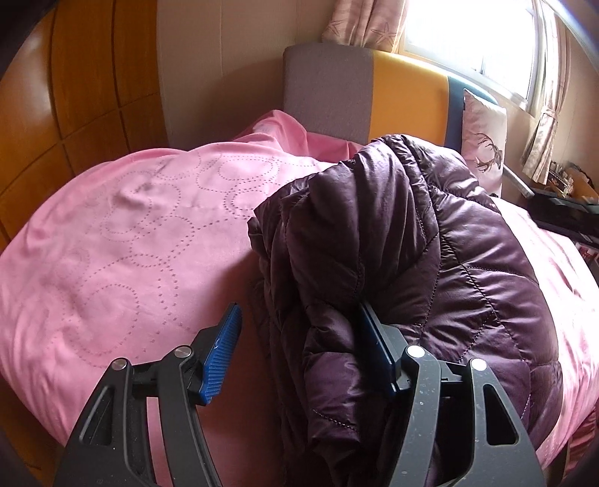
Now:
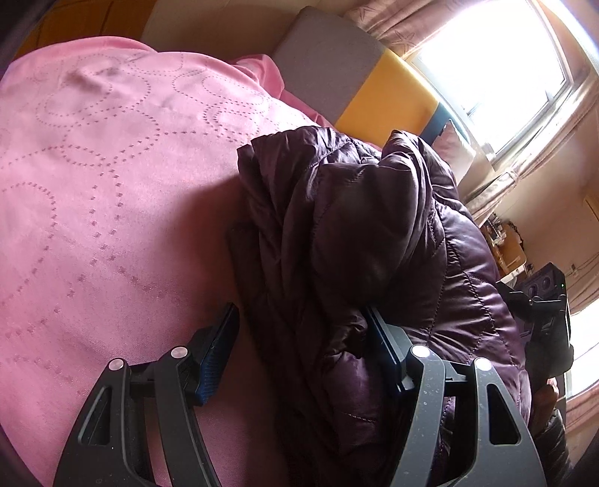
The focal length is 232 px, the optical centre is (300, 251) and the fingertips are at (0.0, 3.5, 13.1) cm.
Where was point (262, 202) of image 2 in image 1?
[263, 256]
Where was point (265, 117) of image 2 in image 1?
[274, 182]
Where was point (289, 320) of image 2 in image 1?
[280, 331]
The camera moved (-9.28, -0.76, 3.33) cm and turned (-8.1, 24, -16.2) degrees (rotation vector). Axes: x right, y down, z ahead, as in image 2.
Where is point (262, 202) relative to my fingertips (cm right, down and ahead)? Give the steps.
Match in image 1: (263, 256)
Lens distortion: small
Without the rotation = (263, 256) rotated by (8.1, -24, 16.2) degrees = (154, 193)
Shift in x = 154 − 262 = -108 px
Pixels from centre = 154 − 300 = -146 px
Depth = (focal length × move right − pixels from centre × move ahead) ÷ shift = (232 × (-9.28) − (-146) × 3.33) ÷ (-108) = (-2152.96 − (-486.18)) ÷ (-108) = -1666.78 ÷ (-108) = 15.4 cm
Right of the camera = (x − centre x) × depth ÷ focal length = (262 − 300) × 15.4 ÷ 232 = -2.5 cm
Down from the camera = (y − centre y) × depth ÷ focal length = (202 − 251) × 15.4 ÷ 232 = -3.3 cm
Offset = (right, down, depth) − fingertips = (-2.5, -3.3, 15.4) − (0.0, 3.5, 13.1) = (-2.5, -6.8, 2.3) cm
Between the fingers? no
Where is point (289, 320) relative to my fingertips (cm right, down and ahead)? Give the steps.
Match in image 1: (280, 331)
Lens distortion: small
Without the rotation = (280, 331) rotated by (8.1, -24, 16.2) degrees = (155, 281)
Shift in x = 155 − 289 = -134 px
Pixels from centre = 155 − 300 = -145 px
Depth = (focal length × move right − pixels from centre × move ahead) ÷ shift = (232 × (-9.28) − (-145) × 3.33) ÷ (-134) = (-2152.96 − (-482.85)) ÷ (-134) = -1670.11 ÷ (-134) = 12.5 cm
Right of the camera ≈ -0.6 cm
Down from the camera ≈ 3.9 cm
Offset = (right, down, depth) − fingertips = (-0.6, 3.9, 12.5) − (0.0, 3.5, 13.1) = (-0.6, 0.4, -0.6) cm
Between the fingers? yes
